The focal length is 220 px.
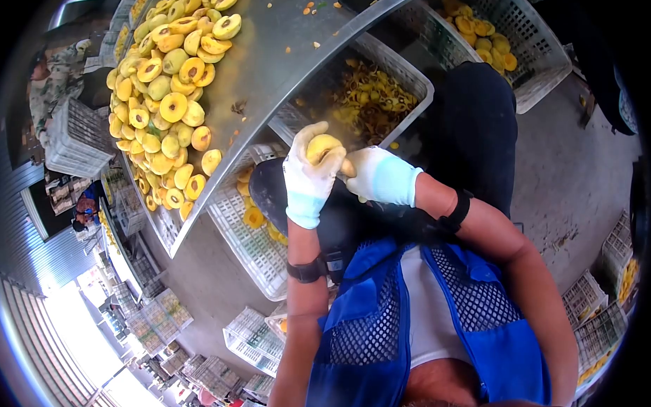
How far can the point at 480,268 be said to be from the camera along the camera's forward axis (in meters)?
0.217

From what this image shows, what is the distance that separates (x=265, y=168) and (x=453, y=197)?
336 millimetres

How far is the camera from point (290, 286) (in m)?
0.354

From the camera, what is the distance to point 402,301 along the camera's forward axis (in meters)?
0.242

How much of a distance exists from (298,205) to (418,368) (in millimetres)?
265

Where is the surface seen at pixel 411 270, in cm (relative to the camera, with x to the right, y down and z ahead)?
(13.1, 10.0, 29.9)

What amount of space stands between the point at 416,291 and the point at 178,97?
61.2 cm

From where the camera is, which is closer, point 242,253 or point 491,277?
point 491,277

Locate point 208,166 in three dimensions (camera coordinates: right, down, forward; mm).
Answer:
(-288, -95, 475)

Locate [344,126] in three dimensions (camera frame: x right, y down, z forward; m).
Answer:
(0.066, -0.263, 0.702)

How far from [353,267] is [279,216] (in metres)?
0.178

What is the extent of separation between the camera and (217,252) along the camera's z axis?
1291 millimetres

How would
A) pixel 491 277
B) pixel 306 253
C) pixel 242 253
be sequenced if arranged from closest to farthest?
pixel 491 277, pixel 306 253, pixel 242 253

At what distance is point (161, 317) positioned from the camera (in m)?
1.612

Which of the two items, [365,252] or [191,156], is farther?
[191,156]

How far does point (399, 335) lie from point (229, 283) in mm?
1464

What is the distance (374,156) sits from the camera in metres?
0.296

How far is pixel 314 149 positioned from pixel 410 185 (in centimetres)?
14.7

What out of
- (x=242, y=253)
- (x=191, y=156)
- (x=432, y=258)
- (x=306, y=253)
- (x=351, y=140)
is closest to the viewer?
(x=432, y=258)

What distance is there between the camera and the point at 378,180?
0.955 ft

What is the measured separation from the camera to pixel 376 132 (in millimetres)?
650

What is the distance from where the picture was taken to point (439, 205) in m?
0.264

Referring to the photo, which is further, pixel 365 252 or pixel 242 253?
pixel 242 253
